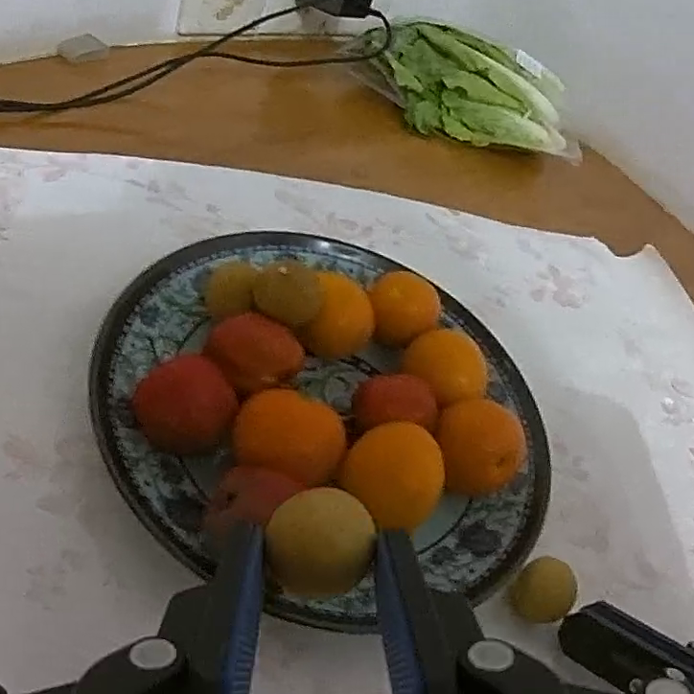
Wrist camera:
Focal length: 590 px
After rotating the frame by 180°, which direction from the kiwi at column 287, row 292, left or right, would you look to find the bagged lettuce?

left

Compared with the bagged lettuce, is the kiwi the object that calls for a narrower grip from the robot hand?

yes

If a reach ended at the bagged lettuce instead of the kiwi, which way must the arm go to fix it, left or right?

left

Would a sleeve tailored to the bagged lettuce be too loose on the kiwi?

yes

If a cord tied at the lens exactly reached the bagged lettuce, would it be too short for the kiwi?

no

If objects were handed over in order from the top of the image to the bottom, which of the kiwi or the bagged lettuce would be handed over first?

the bagged lettuce

